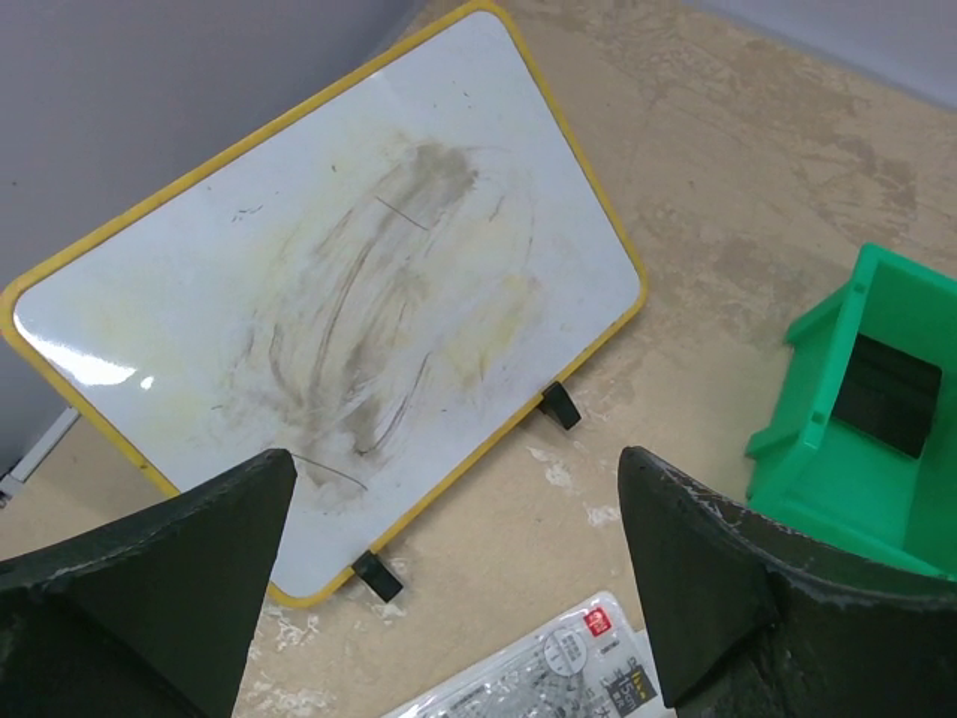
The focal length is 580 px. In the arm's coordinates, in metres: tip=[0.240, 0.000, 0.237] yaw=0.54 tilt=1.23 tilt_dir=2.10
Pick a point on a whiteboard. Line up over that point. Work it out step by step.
Whiteboard: at (356, 298)
Spot straight below the gripper: (457, 545)
Gap right in the image ≈ -0.055 m
Gap up in the image ≈ 0.117 m
Image right, in the arm's axes = (cos(yaw), sin(yaw)) = (cos(0.54), sin(0.54)) = (0.858, 0.514)
Image up, in the arm's axes = (-sin(yaw), cos(yaw)) = (-0.514, 0.858)
Move = gap right × image right + gap up × image up = -0.055 × (0.858, 0.514) + 0.117 × (-0.514, 0.858) = (-0.107, 0.072) m
Goal = tip + move = (0.240, 0.000) + (-0.107, 0.072) = (0.133, 0.072) m
Distance to move = √((-0.107)² + 0.072²) = 0.129 m
Lined up before moving (within 0.02 m)? 0.129 ≥ 0.02, so no
